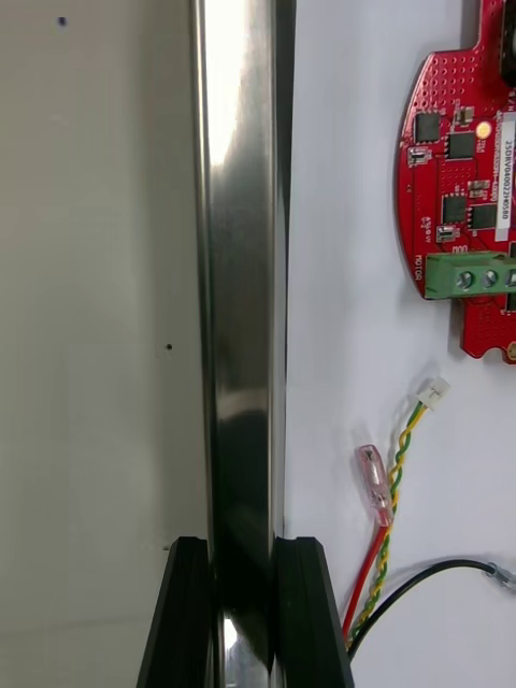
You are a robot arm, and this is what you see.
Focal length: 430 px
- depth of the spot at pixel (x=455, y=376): 13 centimeters
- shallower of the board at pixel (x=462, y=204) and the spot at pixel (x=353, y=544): the board at pixel (x=462, y=204)
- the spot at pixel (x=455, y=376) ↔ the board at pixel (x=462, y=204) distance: 5 centimeters
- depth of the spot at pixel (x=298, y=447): 13 centimeters
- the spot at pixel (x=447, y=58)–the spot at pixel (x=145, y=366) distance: 11 centimeters
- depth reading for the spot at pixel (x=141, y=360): 12 centimeters
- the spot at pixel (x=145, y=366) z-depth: 12 centimeters
